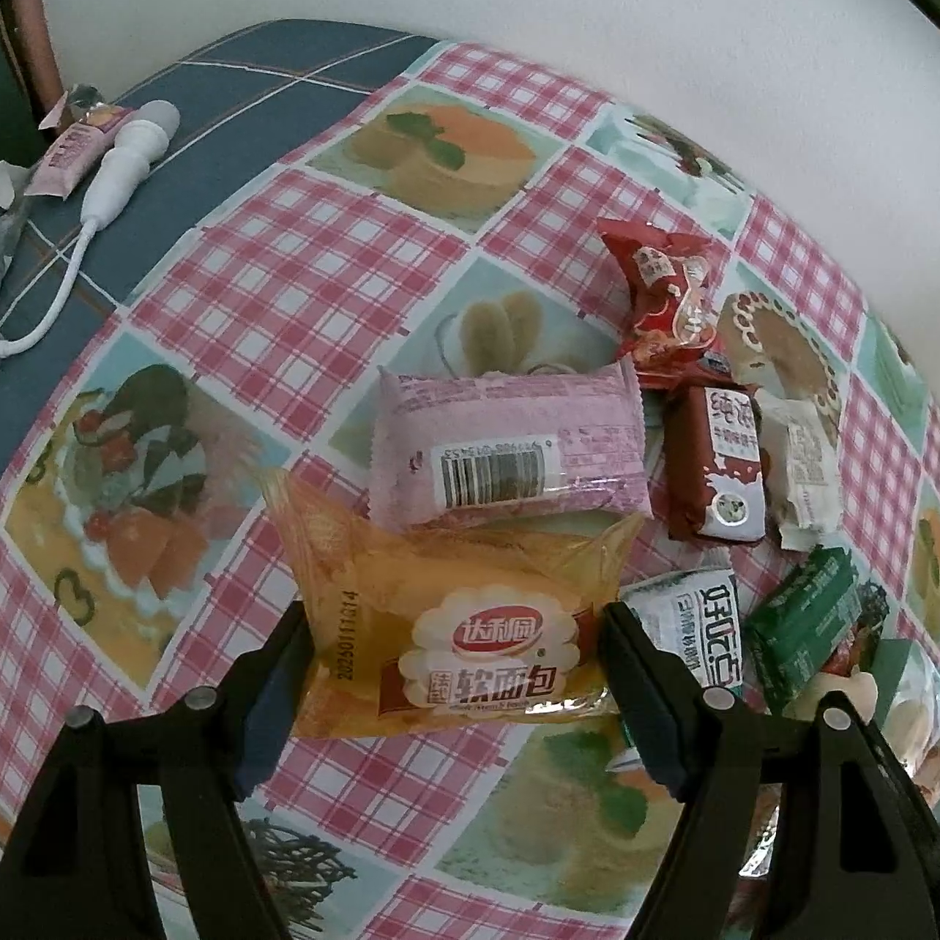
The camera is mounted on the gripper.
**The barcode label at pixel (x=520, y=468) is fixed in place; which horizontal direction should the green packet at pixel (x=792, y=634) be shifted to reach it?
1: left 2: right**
1

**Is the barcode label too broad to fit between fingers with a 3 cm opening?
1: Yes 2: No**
2

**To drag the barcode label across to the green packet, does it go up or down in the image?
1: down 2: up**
1

